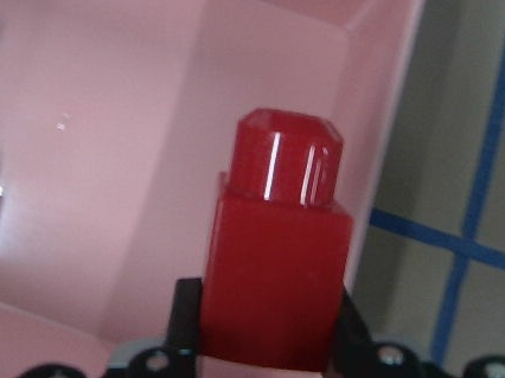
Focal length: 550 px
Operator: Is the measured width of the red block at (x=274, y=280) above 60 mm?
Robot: no
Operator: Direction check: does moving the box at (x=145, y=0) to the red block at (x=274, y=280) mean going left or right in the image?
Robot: right
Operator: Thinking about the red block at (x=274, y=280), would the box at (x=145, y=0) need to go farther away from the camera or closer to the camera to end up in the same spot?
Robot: closer
